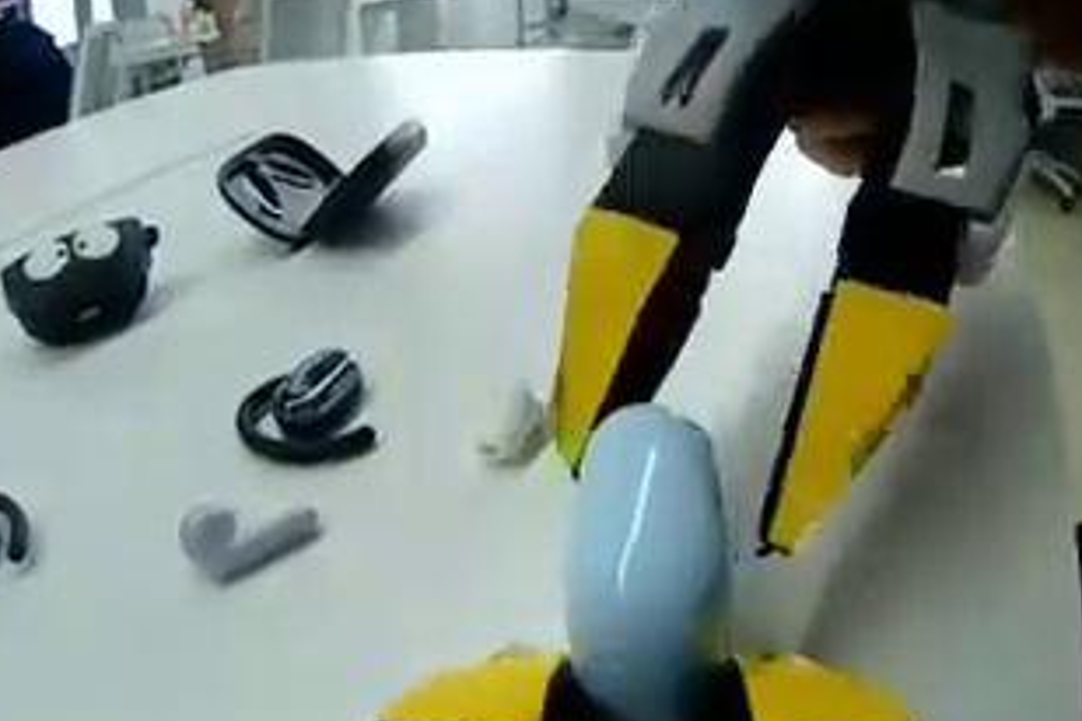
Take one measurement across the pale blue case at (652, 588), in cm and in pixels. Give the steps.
Real span: about 2.1 cm
Edges: (569, 588), (730, 588)
Apparent span = 730 - 569 = 161 px
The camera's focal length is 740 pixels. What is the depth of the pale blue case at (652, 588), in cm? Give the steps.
Depth = focal length * real span / apparent span = 740 * 2.1 / 161 = 9.7 cm
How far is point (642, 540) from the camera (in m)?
0.094
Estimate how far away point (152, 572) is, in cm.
13.7
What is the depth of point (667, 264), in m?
0.134
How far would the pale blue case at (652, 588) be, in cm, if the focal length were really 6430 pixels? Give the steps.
Depth = focal length * real span / apparent span = 6430 * 2.1 / 161 = 83.9 cm
